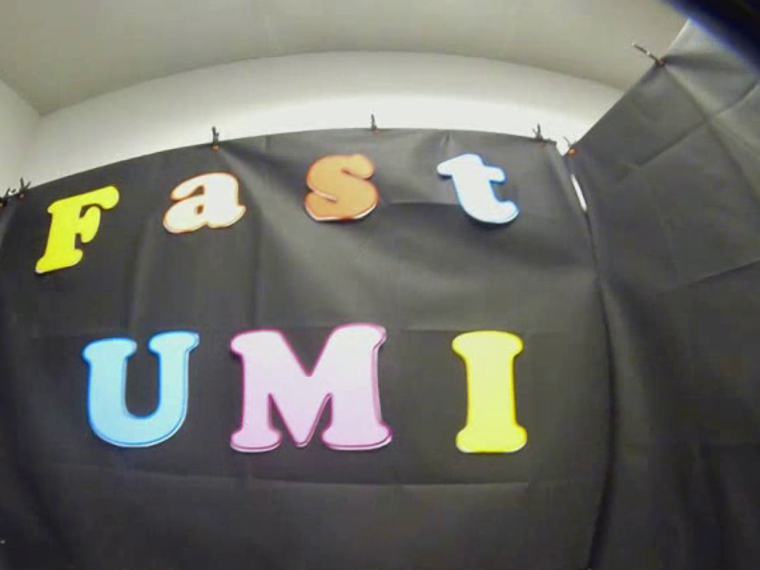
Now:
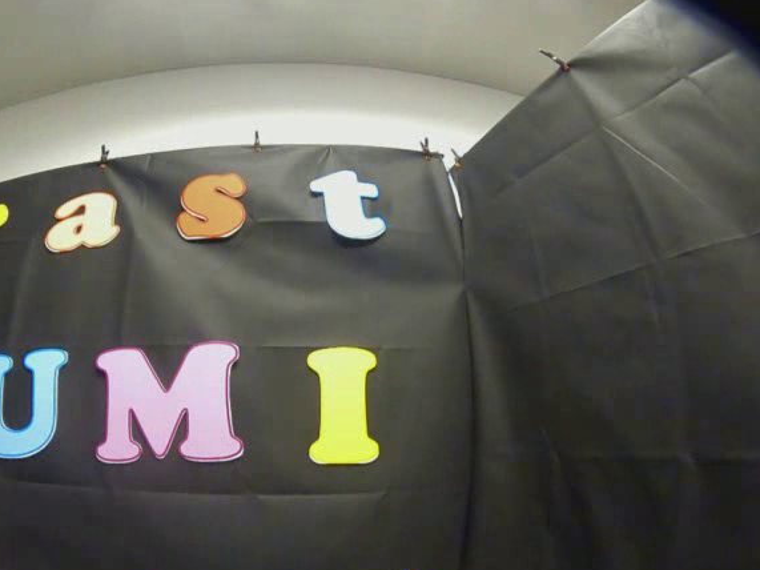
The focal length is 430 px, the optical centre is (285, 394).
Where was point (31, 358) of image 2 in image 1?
[156, 342]
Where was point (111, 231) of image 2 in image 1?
[236, 211]
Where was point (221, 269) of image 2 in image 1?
[358, 250]
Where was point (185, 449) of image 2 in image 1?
[328, 436]
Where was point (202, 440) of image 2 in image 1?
[347, 427]
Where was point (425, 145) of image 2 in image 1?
[538, 132]
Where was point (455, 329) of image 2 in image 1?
[592, 316]
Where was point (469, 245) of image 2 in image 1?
[597, 231]
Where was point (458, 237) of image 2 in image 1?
[585, 223]
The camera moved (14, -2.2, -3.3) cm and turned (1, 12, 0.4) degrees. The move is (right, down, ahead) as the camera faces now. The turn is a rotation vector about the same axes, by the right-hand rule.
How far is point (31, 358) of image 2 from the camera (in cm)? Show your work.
Match in image 1: (156, 342)
Lens distortion: too large to triangulate
Estimated depth ≈ 101.6 cm
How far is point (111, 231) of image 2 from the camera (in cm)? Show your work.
Match in image 1: (236, 211)
Lens distortion: too large to triangulate
Estimated depth ≈ 108.6 cm
